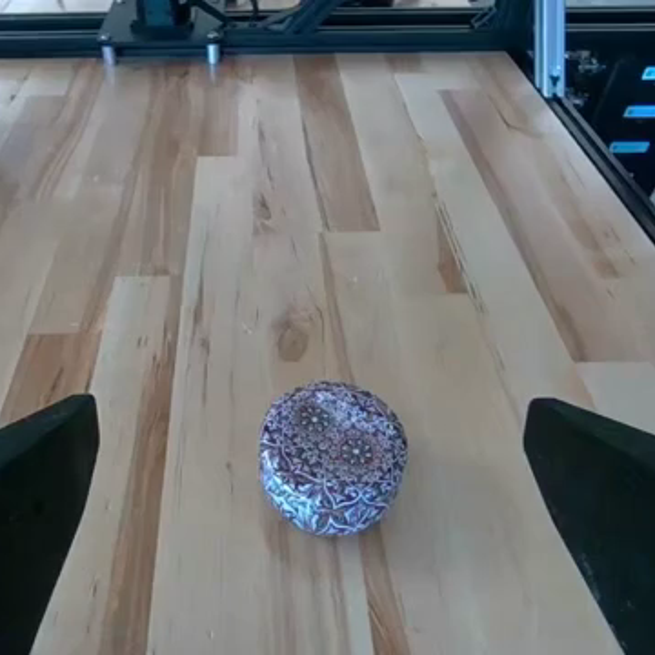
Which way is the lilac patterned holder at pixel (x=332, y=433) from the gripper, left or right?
Right
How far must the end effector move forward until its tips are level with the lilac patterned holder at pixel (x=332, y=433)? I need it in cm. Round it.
12 cm
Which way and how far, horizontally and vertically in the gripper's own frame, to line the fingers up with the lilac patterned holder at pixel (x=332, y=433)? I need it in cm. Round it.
Right by 2 cm, down by 7 cm
